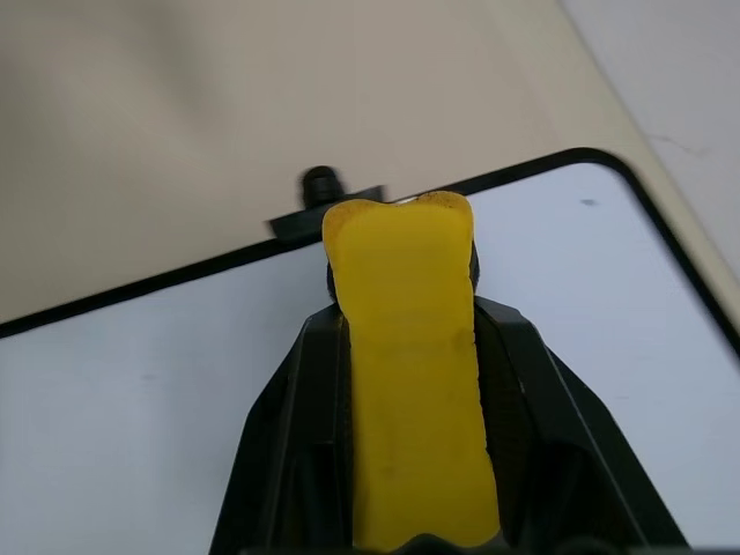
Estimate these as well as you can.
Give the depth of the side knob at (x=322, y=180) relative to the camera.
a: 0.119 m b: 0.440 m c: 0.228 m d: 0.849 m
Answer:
a
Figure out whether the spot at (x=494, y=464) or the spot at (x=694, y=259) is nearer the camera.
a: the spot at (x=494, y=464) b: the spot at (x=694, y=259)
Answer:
a
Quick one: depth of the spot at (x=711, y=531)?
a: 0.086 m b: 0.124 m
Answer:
a
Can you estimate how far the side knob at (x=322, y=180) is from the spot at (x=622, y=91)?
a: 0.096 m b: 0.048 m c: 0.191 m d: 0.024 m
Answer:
a
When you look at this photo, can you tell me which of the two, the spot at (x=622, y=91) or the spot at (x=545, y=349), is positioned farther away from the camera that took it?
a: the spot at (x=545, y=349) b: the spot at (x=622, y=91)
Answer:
b
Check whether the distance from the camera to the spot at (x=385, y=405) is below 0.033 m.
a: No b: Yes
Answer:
a
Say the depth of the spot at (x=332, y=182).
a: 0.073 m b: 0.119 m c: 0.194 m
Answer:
b
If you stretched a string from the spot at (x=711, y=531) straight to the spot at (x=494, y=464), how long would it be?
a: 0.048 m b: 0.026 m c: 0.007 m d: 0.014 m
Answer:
a
